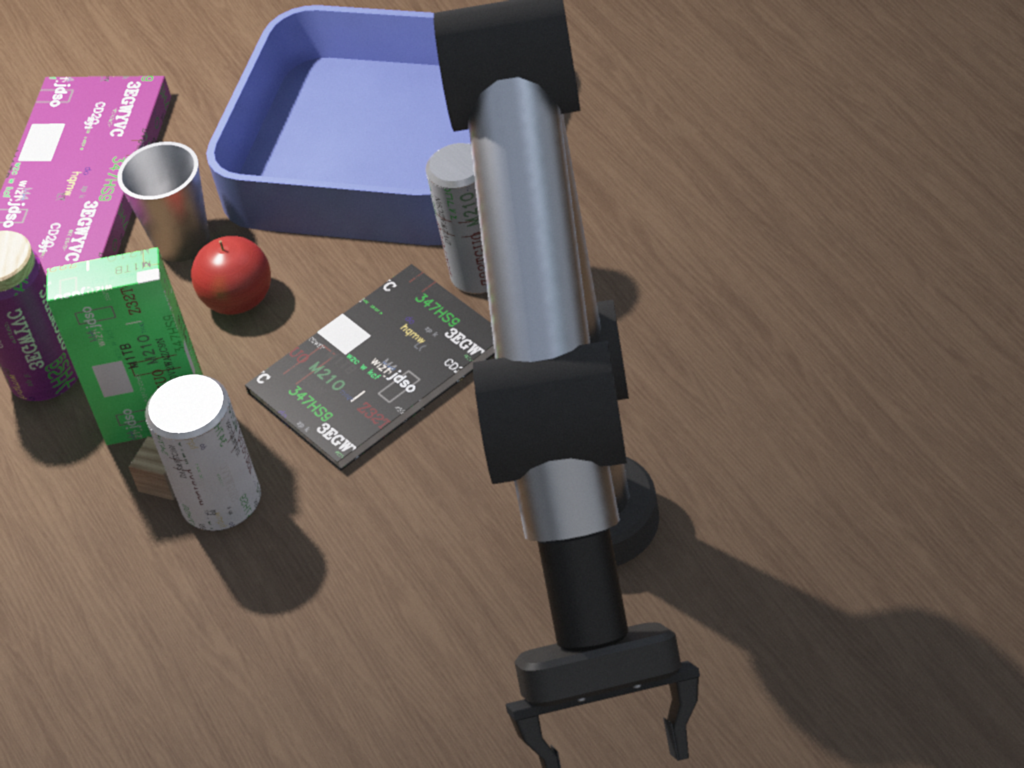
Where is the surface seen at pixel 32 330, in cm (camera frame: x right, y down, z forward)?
(-39.5, -4.4, 205.5)

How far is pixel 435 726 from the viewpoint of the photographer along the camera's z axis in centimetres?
184.3

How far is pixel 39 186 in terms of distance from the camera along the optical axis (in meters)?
2.262

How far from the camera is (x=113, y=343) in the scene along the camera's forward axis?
1989 millimetres

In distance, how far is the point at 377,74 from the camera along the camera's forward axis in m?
2.336

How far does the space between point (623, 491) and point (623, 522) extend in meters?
0.024

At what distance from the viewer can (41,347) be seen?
2.071 metres

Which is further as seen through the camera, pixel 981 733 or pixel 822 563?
pixel 822 563

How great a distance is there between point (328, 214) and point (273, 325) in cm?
11.5

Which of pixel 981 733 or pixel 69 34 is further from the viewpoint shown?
pixel 69 34

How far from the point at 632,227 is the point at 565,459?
754 mm

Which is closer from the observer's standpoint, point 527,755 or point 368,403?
point 527,755

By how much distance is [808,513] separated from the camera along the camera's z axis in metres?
1.924

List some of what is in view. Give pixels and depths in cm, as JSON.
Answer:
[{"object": "bin", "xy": [336, 127], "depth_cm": 229.4}, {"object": "book", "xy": [374, 366], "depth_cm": 207.5}]

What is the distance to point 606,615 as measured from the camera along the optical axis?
4.751 ft

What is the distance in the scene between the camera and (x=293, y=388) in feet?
6.798

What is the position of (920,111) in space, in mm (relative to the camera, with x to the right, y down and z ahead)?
(361, -241, 2202)

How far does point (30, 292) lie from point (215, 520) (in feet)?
0.807
